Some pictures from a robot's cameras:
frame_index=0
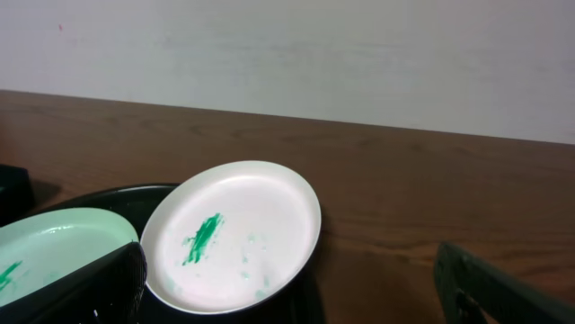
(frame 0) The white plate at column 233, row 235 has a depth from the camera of 300mm.
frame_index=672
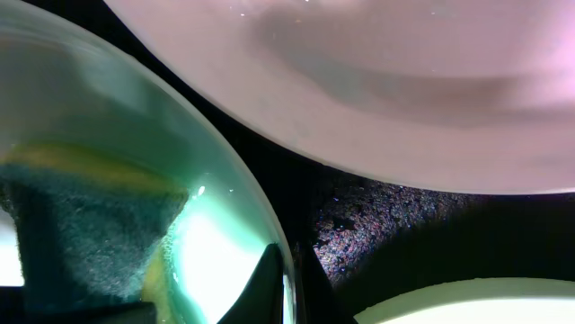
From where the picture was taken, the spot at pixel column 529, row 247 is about 97mm away.
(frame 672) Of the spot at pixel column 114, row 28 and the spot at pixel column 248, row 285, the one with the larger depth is the spot at pixel column 114, row 28.
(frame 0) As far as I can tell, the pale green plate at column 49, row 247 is 308mm from the camera.
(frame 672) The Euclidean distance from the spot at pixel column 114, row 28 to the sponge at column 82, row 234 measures 62mm.
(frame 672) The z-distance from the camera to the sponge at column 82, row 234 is 81mm.
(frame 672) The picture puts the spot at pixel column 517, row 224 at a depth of 94mm.
